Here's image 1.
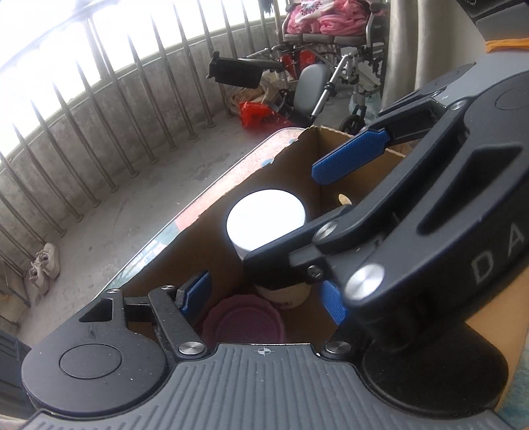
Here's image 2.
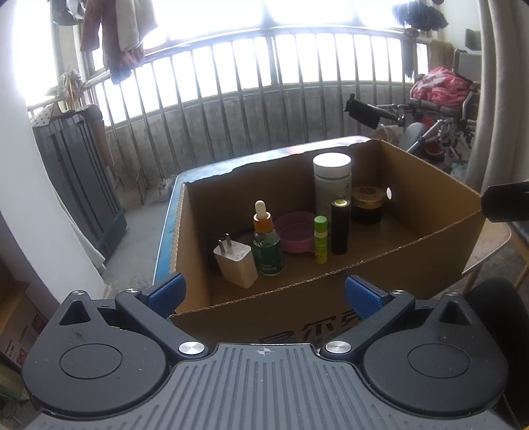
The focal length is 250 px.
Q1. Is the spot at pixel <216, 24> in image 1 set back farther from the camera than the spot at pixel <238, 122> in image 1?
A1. Nope

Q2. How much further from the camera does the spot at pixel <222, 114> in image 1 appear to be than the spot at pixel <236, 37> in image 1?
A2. 0.26 m

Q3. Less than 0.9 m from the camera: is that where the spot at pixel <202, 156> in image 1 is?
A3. Nope

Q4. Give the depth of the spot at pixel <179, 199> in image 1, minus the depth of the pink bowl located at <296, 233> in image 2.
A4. 0.71 m

